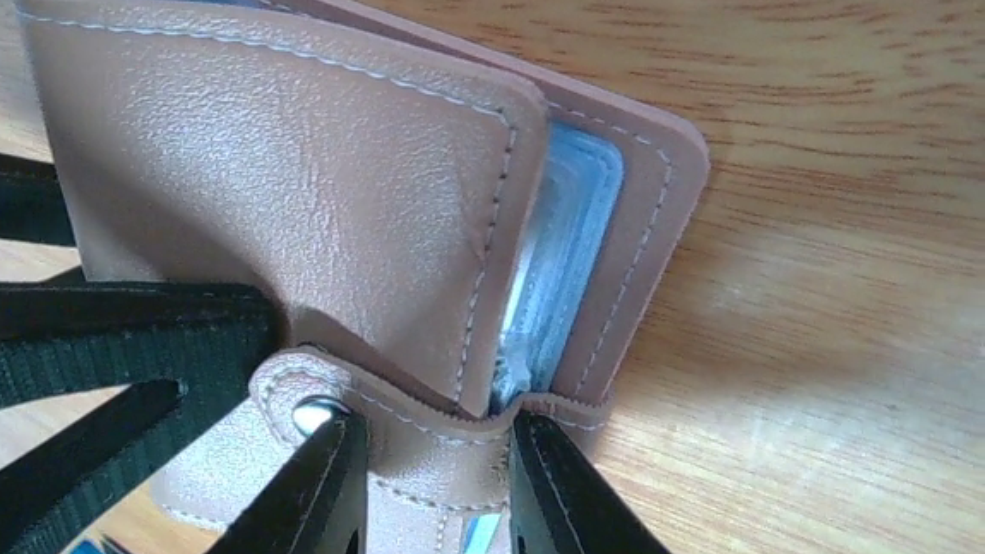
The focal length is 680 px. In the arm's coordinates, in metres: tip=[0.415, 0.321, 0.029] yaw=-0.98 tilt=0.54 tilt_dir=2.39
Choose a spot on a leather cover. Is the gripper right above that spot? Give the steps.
Leather cover: at (302, 143)
Spot straight below the gripper: (436, 450)
Offset right in the picture ~ -0.017 m
Offset up in the picture ~ 0.045 m
Picture right, in the arm's axes = (cos(yaw), sin(yaw)) = (cos(-0.98), sin(-0.98)) = (0.557, -0.830)
Picture up, in the arm's axes = (-sin(yaw), cos(yaw)) = (0.830, 0.557)
Move = offset right * picture right + offset up * picture up = -0.017 * (0.557, -0.830) + 0.045 * (0.830, 0.557) = (0.028, 0.039) m
Target = tip + move = (0.415, 0.321) + (0.028, 0.039) = (0.443, 0.360) m
Length of the move = sqrt(0.028**2 + 0.039**2) = 0.048 m
Lined up (within 0.02 m)? 0.048 >= 0.02, so no
